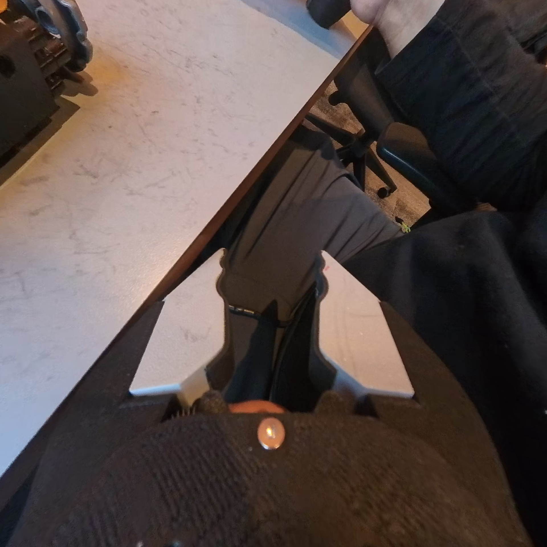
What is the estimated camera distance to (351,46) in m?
0.242

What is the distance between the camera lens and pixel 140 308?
3.58 inches

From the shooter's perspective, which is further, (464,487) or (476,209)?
(476,209)

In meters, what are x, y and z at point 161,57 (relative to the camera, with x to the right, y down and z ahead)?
(-0.066, -0.127, 0.134)

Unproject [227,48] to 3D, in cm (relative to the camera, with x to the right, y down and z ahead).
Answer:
(-3.2, -15.8, 16.1)

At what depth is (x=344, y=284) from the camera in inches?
3.98

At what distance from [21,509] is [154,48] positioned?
0.216m

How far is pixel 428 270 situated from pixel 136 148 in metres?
0.206

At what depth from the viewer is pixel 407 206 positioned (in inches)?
56.09

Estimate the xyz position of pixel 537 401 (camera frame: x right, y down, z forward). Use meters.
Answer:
(0.127, 0.062, 0.110)

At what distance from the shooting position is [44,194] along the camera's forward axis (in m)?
0.089

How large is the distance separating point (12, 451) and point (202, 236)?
9.2 cm

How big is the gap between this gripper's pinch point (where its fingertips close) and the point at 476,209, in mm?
295

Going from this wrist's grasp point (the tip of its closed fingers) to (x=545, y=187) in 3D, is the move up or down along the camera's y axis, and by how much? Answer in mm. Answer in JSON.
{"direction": "up", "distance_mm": 70}

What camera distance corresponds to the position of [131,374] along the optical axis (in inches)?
2.57

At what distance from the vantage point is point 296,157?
0.855ft

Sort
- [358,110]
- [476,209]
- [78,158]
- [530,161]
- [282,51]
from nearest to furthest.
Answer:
[78,158] < [282,51] < [530,161] < [476,209] < [358,110]

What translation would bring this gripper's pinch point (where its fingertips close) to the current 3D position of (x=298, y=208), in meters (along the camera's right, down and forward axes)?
(0.027, -0.054, 0.093)

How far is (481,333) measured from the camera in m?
0.137

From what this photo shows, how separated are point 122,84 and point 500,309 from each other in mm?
244

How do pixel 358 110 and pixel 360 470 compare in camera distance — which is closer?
pixel 360 470

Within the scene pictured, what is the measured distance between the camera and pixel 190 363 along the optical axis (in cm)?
6.8

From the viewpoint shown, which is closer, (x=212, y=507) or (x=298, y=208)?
(x=212, y=507)

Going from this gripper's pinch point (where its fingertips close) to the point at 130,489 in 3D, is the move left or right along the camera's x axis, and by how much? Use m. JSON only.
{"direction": "left", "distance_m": 0.026}

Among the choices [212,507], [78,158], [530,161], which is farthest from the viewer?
[530,161]

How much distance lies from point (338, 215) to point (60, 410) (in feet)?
0.863

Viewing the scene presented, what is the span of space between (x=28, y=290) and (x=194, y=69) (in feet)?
0.495
